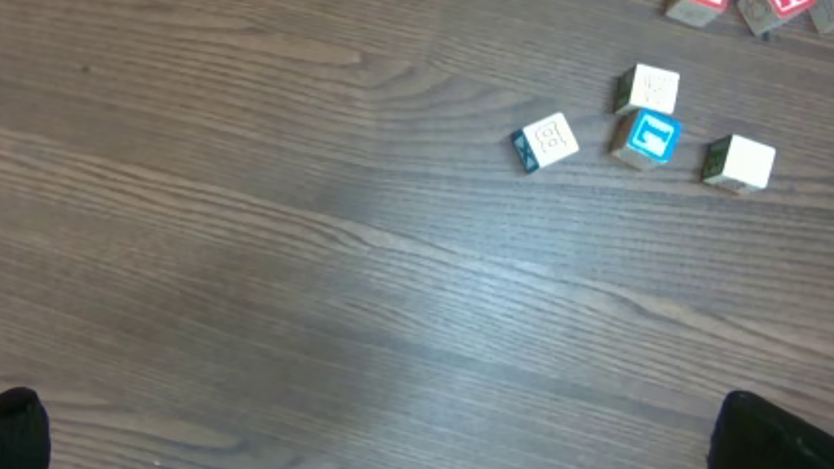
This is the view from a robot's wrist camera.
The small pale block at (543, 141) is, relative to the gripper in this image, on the right.
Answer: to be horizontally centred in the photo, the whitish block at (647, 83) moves left.
